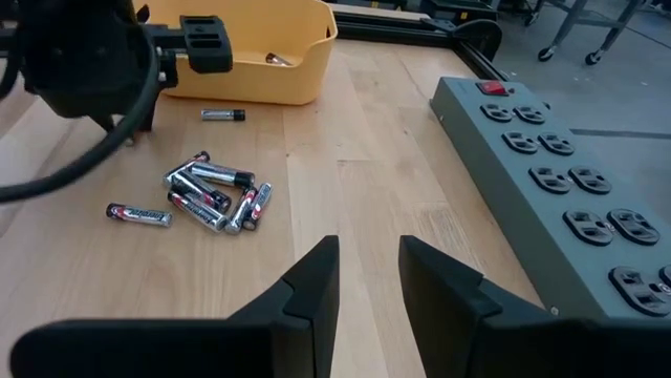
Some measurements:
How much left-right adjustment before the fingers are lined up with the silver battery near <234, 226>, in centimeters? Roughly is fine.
8 centimeters left
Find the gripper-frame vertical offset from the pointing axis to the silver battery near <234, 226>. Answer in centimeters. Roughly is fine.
5 centimeters down
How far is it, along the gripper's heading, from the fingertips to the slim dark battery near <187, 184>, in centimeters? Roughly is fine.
15 centimeters
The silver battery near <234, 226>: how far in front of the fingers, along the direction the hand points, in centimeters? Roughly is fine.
12 centimeters
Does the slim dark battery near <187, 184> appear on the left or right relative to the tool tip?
left
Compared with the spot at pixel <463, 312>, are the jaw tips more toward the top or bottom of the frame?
top
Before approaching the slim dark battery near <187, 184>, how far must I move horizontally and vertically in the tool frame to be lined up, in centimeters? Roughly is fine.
13 centimeters left and 3 centimeters down
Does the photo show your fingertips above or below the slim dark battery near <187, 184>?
below
